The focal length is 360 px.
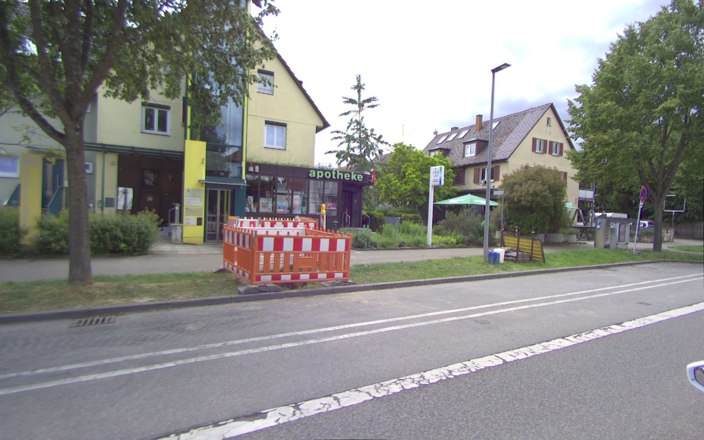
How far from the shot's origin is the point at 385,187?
3276 centimetres

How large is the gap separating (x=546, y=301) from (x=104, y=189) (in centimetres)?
1748

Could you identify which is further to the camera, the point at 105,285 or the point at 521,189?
the point at 521,189

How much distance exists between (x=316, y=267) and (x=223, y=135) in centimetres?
975

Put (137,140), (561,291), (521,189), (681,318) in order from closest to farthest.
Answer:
(681,318) → (561,291) → (137,140) → (521,189)

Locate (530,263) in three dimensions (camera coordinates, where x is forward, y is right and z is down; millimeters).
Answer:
(11633, 5654, 1248)

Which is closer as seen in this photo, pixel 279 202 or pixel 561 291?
pixel 561 291

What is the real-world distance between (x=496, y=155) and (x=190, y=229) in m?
26.9

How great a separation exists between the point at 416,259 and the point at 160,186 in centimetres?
1266

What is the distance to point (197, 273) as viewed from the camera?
25.6ft

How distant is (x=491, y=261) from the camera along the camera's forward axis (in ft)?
36.8

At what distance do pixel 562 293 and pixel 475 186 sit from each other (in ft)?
80.3

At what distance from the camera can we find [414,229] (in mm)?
16731

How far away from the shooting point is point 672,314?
6.09 metres

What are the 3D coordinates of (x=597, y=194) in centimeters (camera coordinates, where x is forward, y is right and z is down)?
(4758, 3201, -355)

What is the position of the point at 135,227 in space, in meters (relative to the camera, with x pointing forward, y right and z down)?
(10.03, -6.08, 0.13)

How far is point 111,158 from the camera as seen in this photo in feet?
52.7

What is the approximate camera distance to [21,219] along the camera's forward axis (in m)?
9.00

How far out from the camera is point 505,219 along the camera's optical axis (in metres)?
21.5

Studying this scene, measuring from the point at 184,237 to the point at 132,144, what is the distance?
14.4 ft

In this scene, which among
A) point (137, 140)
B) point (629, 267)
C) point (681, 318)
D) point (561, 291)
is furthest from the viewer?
point (137, 140)

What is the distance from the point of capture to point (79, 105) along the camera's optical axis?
614cm
